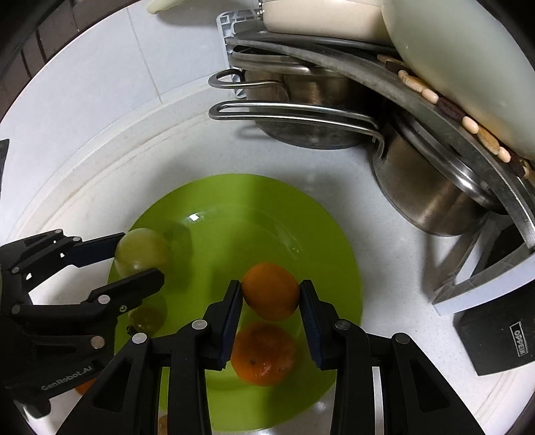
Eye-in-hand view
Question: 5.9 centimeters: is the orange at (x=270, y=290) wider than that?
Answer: no

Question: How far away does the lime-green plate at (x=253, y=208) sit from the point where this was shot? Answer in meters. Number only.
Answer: 0.184

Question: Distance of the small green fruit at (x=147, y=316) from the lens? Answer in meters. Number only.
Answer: 0.127

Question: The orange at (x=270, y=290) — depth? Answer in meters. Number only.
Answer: 0.106

